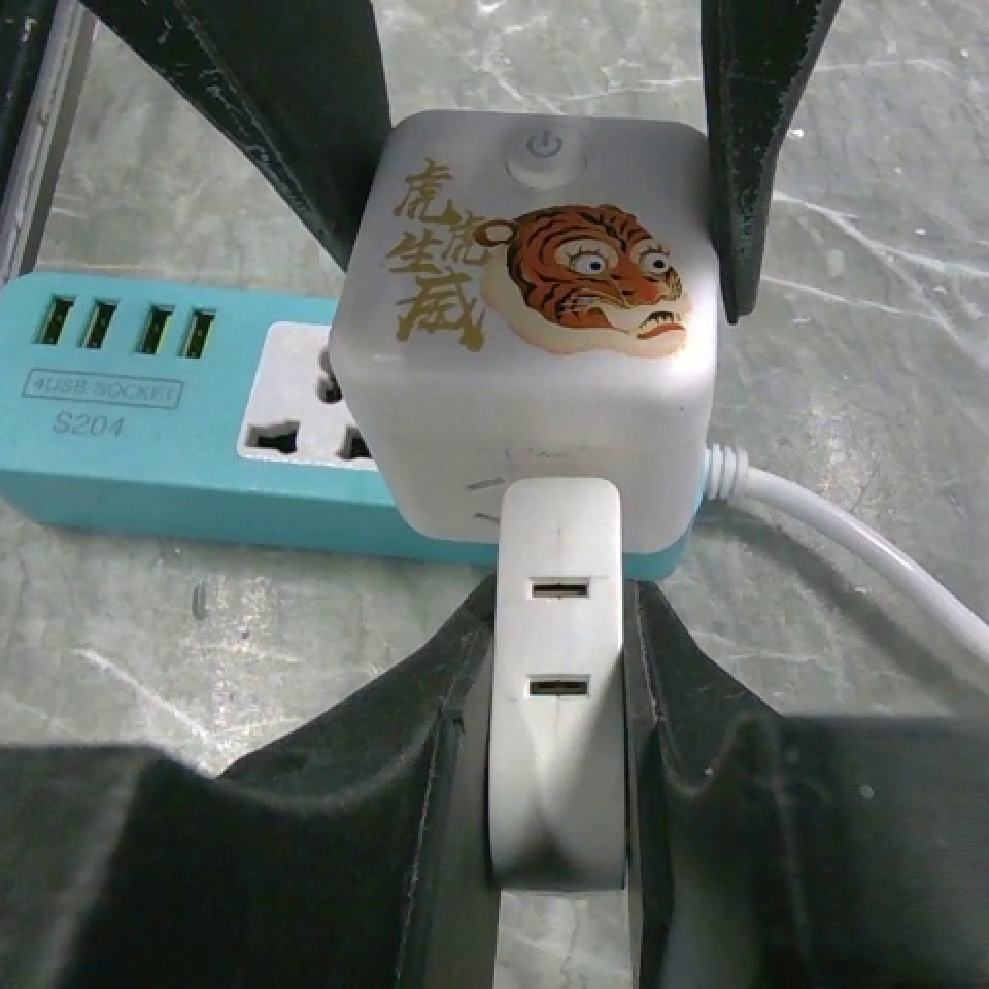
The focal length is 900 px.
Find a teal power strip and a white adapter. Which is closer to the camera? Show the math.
Teal power strip: pixel (99, 411), depth ≈ 18.5 cm
White adapter: pixel (530, 299), depth ≈ 12.9 cm
Compare the depths: 12.9 < 18.5
Closer to the camera: white adapter
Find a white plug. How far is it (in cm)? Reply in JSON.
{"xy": [553, 792], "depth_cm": 10.5}
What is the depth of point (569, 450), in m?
0.131
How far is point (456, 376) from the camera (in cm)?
12.4
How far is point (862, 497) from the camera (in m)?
0.223
